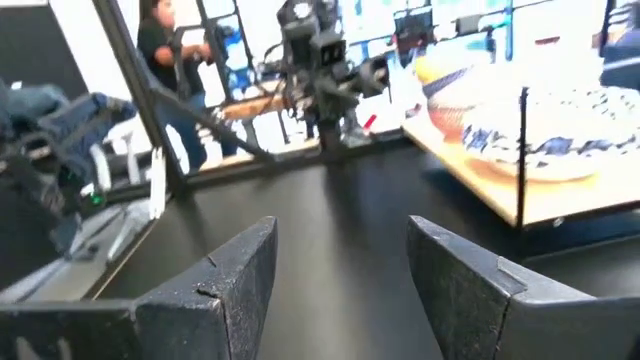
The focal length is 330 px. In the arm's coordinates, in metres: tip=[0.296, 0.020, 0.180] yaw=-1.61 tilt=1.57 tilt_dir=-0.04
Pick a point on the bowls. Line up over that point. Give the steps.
Bowls: pixel (560, 135)
Where the gripper would land: below the picture
Gap right in the picture ~ 0.221 m
Gap up in the picture ~ 0.218 m
Picture right, in the arm's axes = (cos(yaw), sin(yaw)) = (cos(-1.61), sin(-1.61)) = (-0.039, -0.999)
Picture up, in the arm's axes = (-sin(yaw), cos(yaw)) = (0.999, -0.039)
Move = gap right * picture right + gap up * picture up = 0.221 * (-0.039, -0.999) + 0.218 * (0.999, -0.039) = (0.209, -0.229) m
Target = tip + move = (0.296, 0.020) + (0.209, -0.229) = (0.505, -0.209) m
Distance to move = sqrt(0.209**2 + (-0.229)**2) = 0.310 m
Already lined up (within 0.02 m)? 0.310 >= 0.02, so no
